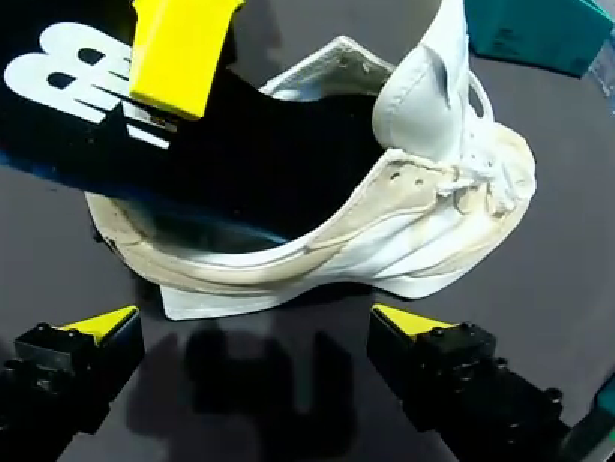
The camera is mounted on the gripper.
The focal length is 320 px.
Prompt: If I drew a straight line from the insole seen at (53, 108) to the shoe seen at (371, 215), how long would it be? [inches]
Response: About 4.0 inches, straight-line.

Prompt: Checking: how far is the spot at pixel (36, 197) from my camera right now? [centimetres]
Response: I'd say 19.8 centimetres.

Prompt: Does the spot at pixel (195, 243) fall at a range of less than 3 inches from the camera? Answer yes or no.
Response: No.

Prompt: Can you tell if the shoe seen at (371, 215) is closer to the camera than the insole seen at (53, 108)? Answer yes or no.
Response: No.

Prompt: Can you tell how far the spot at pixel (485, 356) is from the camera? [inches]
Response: I'd estimate 2.7 inches.

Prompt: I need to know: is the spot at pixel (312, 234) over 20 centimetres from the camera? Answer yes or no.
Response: No.

